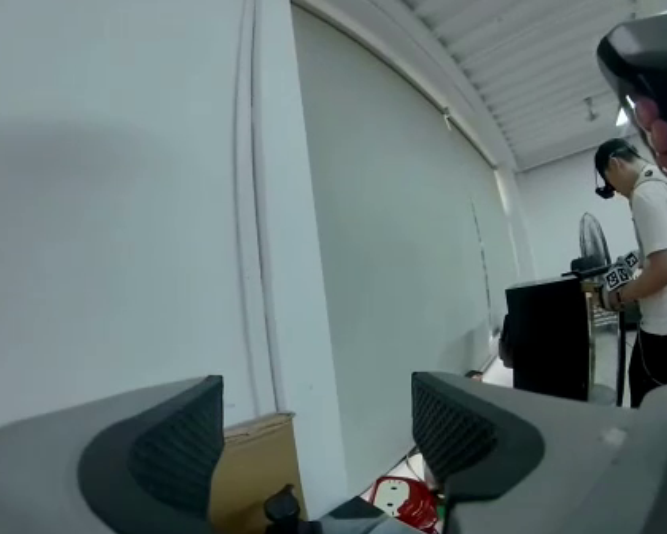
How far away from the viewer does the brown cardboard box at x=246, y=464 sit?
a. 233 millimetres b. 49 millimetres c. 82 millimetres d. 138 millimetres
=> a. 233 millimetres
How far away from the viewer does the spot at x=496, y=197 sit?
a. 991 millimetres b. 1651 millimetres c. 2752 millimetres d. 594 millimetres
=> c. 2752 millimetres
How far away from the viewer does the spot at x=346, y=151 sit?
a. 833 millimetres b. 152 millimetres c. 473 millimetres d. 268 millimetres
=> a. 833 millimetres
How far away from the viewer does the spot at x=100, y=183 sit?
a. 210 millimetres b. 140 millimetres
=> a. 210 millimetres
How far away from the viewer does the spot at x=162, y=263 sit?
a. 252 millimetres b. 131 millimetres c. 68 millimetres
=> a. 252 millimetres
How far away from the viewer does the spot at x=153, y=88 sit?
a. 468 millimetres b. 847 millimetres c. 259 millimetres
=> c. 259 millimetres
